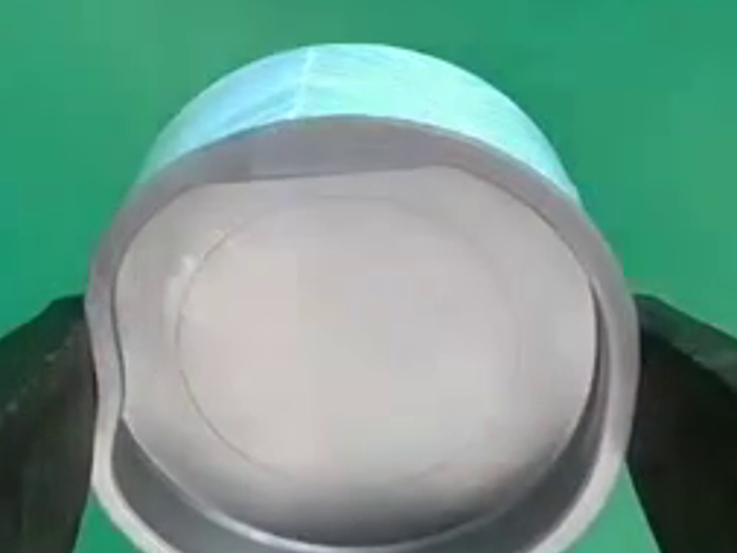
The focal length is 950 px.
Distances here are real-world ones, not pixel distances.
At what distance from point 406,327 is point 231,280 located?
20 millimetres

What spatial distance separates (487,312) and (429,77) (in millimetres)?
27

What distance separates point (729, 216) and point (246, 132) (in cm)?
20.2

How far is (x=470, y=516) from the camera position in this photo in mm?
116

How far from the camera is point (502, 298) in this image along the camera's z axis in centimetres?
10.5

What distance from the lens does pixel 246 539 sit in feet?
0.373

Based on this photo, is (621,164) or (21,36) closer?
(621,164)

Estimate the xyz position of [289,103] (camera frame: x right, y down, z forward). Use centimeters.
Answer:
(-0.8, -1.8, 9.5)

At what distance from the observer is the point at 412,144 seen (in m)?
0.093

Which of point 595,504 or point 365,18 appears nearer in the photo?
point 595,504

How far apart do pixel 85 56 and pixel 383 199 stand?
0.219 metres

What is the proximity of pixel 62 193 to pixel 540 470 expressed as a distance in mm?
222

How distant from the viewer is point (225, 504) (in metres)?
0.114

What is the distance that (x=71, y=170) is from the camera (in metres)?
0.294

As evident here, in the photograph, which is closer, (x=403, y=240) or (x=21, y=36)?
(x=403, y=240)

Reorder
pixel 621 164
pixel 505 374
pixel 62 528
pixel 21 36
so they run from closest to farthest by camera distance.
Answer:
pixel 62 528 → pixel 505 374 → pixel 621 164 → pixel 21 36

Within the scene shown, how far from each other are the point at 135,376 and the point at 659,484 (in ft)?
0.186

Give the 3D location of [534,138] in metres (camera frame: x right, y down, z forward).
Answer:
(0.019, -0.016, 0.109)

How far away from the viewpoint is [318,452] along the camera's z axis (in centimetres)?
11.2

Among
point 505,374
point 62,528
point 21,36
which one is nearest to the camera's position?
point 62,528

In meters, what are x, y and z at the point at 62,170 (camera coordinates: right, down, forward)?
(-0.098, -0.034, 0.295)

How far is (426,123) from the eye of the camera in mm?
92

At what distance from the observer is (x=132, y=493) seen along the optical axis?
10.6cm
